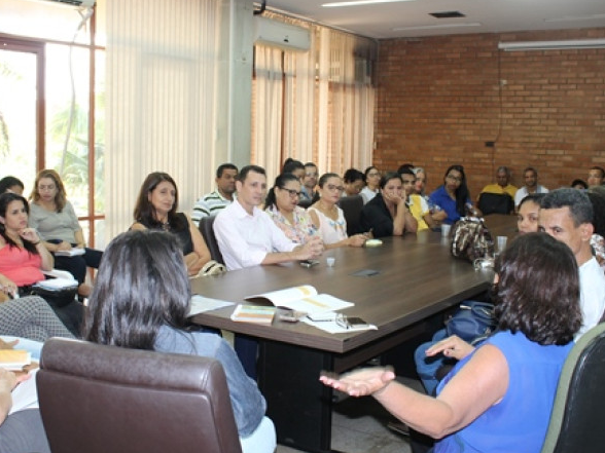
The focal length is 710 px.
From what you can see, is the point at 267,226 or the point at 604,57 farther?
the point at 604,57

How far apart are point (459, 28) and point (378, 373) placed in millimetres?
9449

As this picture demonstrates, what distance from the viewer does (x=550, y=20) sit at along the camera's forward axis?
9465 millimetres

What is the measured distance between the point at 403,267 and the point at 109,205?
3716 mm

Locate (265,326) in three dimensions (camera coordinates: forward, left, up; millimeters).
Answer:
(2830, 146, -396)

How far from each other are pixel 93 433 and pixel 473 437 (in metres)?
0.96

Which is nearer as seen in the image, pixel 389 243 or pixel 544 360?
pixel 544 360

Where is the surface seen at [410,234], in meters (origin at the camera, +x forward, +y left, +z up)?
(6.12, -0.92, -0.07)

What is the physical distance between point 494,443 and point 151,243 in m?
1.01

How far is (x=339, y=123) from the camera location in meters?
10.6

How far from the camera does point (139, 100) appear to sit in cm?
723

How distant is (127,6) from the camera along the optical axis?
6.95m

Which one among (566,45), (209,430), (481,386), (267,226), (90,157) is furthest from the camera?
(566,45)

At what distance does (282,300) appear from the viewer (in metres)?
3.24

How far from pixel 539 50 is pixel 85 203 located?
22.4 ft

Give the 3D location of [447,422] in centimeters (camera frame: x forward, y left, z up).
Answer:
(170, -34, -46)

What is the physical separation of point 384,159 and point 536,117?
2.43 m

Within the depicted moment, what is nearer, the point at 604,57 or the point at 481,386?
the point at 481,386

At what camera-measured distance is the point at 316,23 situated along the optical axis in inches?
385

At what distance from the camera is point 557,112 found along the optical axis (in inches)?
406

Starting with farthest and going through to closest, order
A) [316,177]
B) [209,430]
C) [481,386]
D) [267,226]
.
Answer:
[316,177]
[267,226]
[481,386]
[209,430]

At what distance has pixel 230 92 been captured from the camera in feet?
26.4

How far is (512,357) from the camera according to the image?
1.82 m
